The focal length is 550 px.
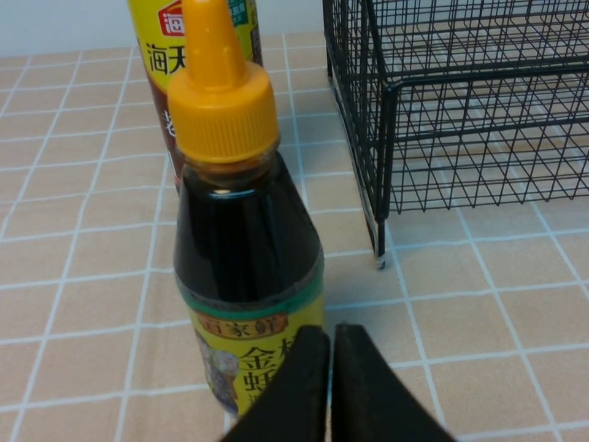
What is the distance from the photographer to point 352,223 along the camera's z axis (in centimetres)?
35.2

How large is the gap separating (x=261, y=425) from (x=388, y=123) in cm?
18.4

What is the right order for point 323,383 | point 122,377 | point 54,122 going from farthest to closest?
1. point 54,122
2. point 122,377
3. point 323,383

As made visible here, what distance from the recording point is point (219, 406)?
259mm

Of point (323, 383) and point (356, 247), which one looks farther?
point (356, 247)

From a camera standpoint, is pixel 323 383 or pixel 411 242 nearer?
pixel 323 383

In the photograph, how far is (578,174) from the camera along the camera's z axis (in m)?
0.383

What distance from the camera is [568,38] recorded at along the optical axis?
0.536m

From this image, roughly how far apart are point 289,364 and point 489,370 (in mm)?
202

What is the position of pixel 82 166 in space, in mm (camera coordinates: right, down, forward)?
(-153, -40, 411)

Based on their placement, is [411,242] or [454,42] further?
[454,42]

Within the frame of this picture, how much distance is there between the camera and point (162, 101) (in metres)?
0.295

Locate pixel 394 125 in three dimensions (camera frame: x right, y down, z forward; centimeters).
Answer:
(4.4, -4.2, 24.1)

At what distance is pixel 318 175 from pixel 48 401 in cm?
21.8

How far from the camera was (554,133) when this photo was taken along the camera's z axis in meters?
0.421

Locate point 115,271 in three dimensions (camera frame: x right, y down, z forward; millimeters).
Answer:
(-104, 30, 328)

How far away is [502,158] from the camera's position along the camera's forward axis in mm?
398

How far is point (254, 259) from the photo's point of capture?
0.180 metres

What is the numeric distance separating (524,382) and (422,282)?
7.6cm

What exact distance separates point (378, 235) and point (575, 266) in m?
0.119

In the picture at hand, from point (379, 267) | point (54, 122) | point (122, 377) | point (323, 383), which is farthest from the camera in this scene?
point (54, 122)

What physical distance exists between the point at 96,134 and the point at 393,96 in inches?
11.40

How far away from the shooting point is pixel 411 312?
0.973 feet
